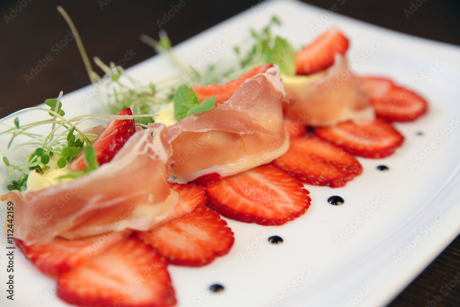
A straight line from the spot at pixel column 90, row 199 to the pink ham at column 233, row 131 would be 65 mm long.
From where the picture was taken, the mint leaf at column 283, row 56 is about 297 mm away.
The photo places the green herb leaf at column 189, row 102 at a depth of 253 mm.
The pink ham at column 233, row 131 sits 243 mm from the camera.
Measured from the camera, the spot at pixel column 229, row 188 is 243 mm away.
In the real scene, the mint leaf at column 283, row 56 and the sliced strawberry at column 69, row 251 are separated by 146 mm, point to point.
